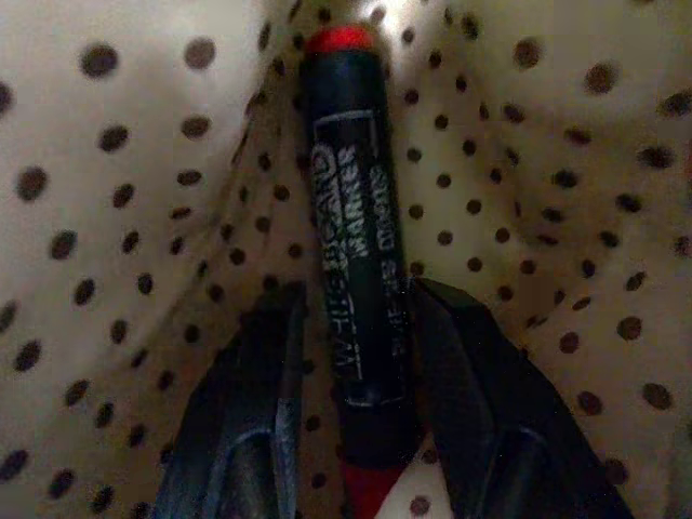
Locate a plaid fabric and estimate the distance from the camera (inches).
not in view
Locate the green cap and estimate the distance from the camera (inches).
not in view
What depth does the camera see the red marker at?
3.9in
